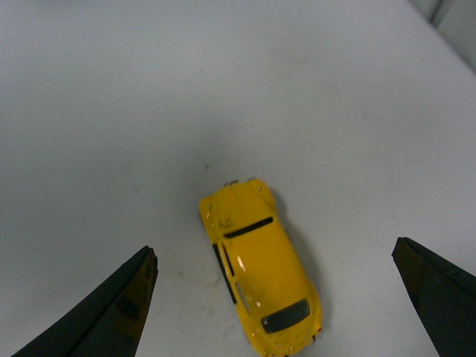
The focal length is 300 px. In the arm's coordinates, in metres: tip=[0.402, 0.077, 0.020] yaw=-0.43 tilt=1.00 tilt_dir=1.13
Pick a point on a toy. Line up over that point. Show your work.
Toy: at (275, 297)
Spot straight below the gripper: (246, 282)
Error right in the picture ~ 0.017 m
Error up in the picture ~ -0.008 m
Picture right, in the arm's axes = (cos(yaw), sin(yaw)) = (cos(-0.43), sin(-0.43)) = (0.909, -0.417)
Picture up, in the arm's axes = (-sin(yaw), cos(yaw)) = (0.417, 0.909)
Move = error right * picture right + error up * picture up = 0.017 * (0.909, -0.417) + (-0.008) * (0.417, 0.909) = (0.012, -0.014) m
Goal = tip + move = (0.402, 0.077) + (0.012, -0.014) = (0.414, 0.063) m
Length of the move = sqrt(0.012**2 + (-0.014)**2) = 0.018 m
Lined up to begin with (within 0.02 m)? 0.018 < 0.02, so yes
